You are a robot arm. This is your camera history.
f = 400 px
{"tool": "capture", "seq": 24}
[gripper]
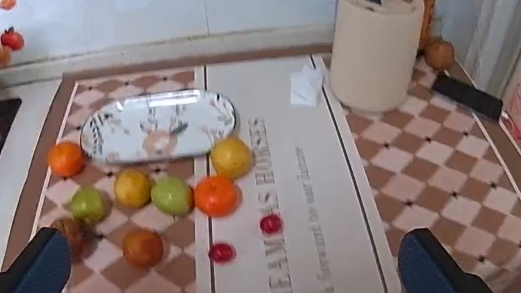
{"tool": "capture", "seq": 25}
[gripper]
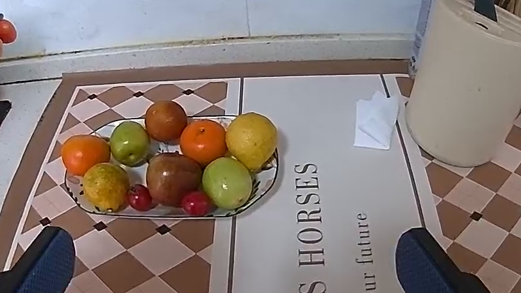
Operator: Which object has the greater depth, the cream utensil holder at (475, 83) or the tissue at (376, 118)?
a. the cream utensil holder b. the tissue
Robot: b
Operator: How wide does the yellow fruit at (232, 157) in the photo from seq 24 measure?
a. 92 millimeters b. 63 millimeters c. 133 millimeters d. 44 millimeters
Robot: b
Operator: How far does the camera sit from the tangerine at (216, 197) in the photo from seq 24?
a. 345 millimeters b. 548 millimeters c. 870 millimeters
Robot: b
